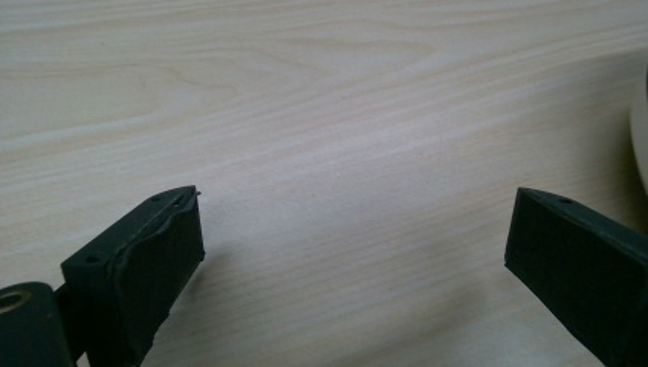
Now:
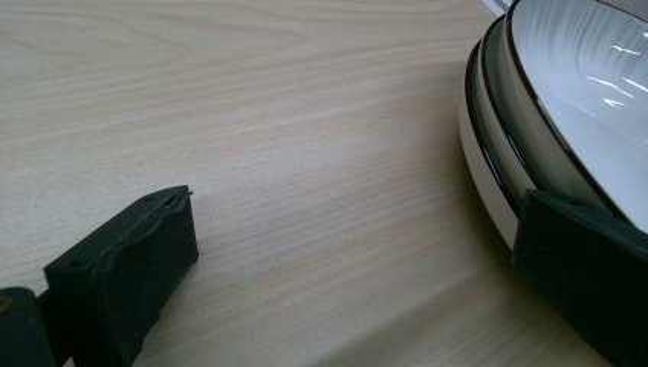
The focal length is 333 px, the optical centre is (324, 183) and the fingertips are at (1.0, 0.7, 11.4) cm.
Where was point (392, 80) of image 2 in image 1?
[533, 88]
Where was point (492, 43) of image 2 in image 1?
out of view
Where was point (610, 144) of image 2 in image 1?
out of view
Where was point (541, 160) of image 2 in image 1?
out of view
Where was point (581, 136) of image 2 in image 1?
out of view
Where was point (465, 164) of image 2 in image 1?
[636, 183]
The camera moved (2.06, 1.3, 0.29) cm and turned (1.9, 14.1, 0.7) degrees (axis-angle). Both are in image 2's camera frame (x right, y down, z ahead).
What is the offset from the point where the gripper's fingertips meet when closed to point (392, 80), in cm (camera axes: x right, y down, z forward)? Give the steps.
Same point in image 1: (533, 88)
Lens distortion: small
With the camera's turn undone = (533, 88) rotated by (-1.9, -14.1, -0.7) degrees = (430, 108)
Parallax in x = 430 − 392 = 38 px
Pixels from centre = 430 − 324 = 106 px
Depth = (focal length × move right − pixels from centre × move ahead) / parallax = (333 × 2.06 − 106 × 0.29) / 38 = (685.98 − 30.74) / 38 = 655.24 / 38 = 17.2 cm
Right of the camera = (x − centre x) × depth / focal length = (392 − 324) × 17.2 / 333 = 3.5 cm
Down from the camera = (y − centre y) × depth / focal length = (80 − 183) × 17.2 / 333 = -5.3 cm
Offset = (right, down, depth) − fingertips = (3.5, -5.3, 17.2) − (1.0, 0.7, 11.4) = (2.5, -6.0, 5.8) cm
Between the fingers? no
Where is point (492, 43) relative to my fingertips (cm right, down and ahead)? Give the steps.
Same point in image 1: out of view, so can't triangulate
Depth by eye ≈ 10.7 cm
Right of the camera = (x − centre x) × depth / focal length = (492 − 324) × 10.7 / 333 = 5.4 cm
Down from the camera = (y − centre y) × depth / focal length = (43 − 183) × 10.7 / 333 = -4.5 cm
Offset = (right, down, depth) − fingertips = (5.4, -4.5, 10.7) − (1.0, 0.7, 11.4) = (4.4, -5.2, -0.7) cm
Between the fingers? no
